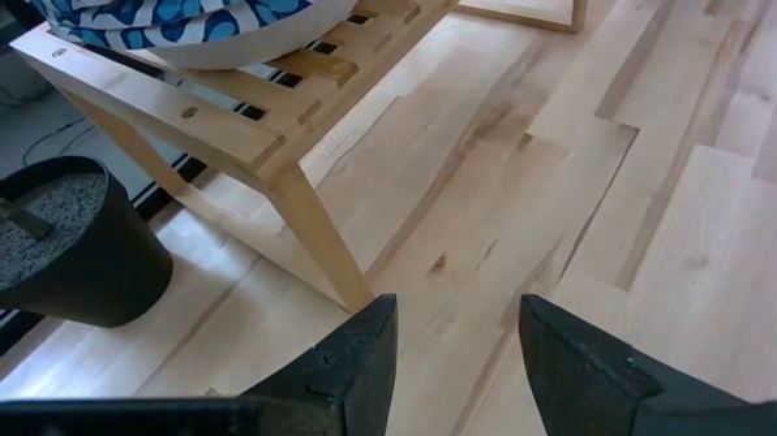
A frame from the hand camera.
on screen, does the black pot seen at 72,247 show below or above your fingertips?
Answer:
above
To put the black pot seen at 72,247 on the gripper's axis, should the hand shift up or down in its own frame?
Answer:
down
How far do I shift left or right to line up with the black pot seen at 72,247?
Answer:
left 23.5 cm
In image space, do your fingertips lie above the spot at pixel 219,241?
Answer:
no
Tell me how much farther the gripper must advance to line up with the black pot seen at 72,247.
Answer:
about 15.3 cm
